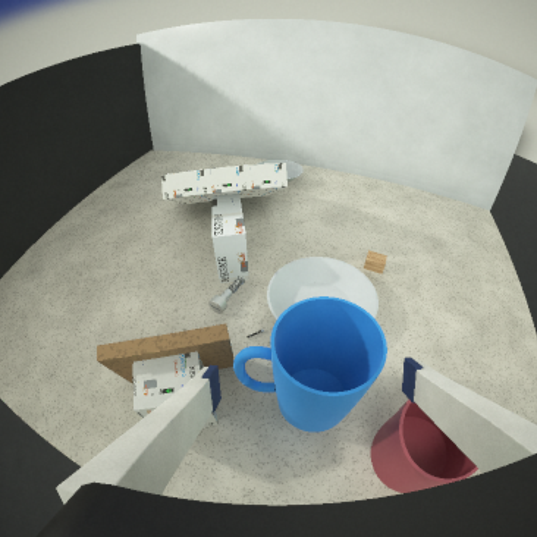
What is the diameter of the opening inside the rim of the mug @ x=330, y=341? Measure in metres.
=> 0.08
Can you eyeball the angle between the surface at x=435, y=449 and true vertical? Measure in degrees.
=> 90
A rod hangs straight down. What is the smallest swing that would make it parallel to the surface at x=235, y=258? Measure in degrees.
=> 0
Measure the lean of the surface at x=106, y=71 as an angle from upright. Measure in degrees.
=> 0
